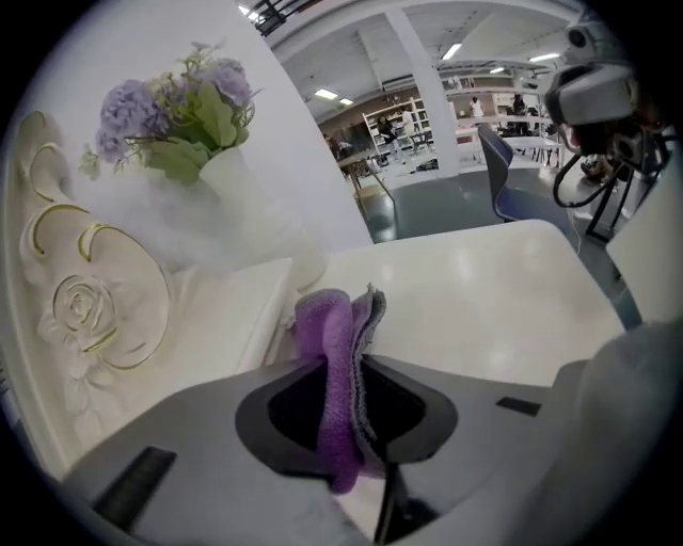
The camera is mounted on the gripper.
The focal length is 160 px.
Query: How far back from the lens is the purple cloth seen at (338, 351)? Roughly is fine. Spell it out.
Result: ten centimetres
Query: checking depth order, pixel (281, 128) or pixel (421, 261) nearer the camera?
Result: pixel (421, 261)
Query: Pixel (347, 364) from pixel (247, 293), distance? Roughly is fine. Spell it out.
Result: nine centimetres
